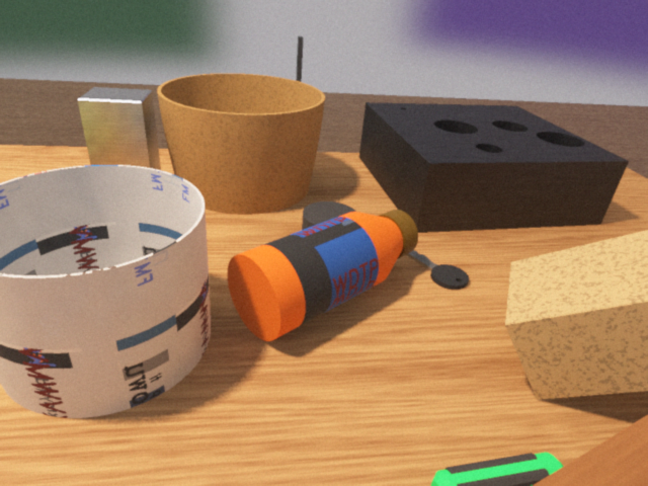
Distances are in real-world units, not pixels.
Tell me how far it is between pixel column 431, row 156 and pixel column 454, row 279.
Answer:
9.2 centimetres
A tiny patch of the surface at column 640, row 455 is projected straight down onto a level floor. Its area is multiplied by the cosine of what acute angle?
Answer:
0 degrees
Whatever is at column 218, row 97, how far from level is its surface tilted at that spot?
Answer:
86 degrees
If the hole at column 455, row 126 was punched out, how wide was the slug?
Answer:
3.8 centimetres
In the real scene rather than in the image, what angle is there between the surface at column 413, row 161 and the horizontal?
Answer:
90 degrees
